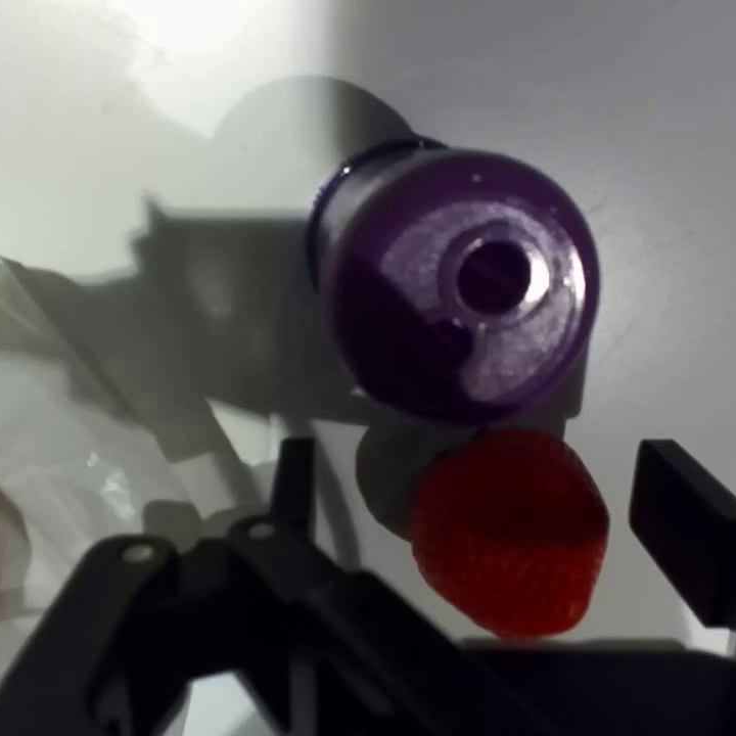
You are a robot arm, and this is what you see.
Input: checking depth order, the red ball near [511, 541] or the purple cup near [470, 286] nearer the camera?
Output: The purple cup.
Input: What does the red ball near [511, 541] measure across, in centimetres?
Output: 4.3 cm.
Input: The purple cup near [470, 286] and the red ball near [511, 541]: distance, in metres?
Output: 0.064 m.
